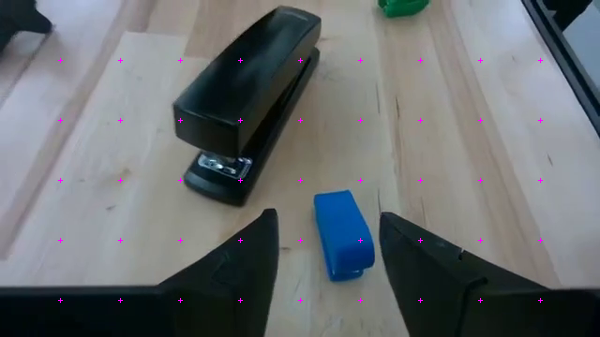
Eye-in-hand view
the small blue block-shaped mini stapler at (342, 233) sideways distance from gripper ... 0.7 cm right.
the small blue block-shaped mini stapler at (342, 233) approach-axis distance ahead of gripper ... 1.4 cm.
